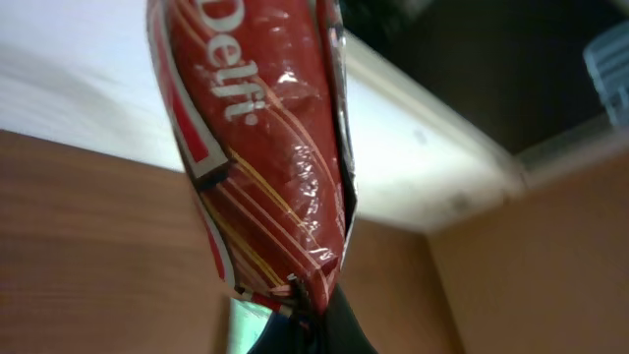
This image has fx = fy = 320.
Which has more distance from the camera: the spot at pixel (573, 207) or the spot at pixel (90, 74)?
Out of the spot at pixel (90, 74) and the spot at pixel (573, 207), the one further from the camera is the spot at pixel (573, 207).

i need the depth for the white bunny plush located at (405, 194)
No white bunny plush in view, so I can't say.

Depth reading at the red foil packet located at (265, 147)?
The distance from the camera to the red foil packet located at (265, 147) is 7.0 cm.

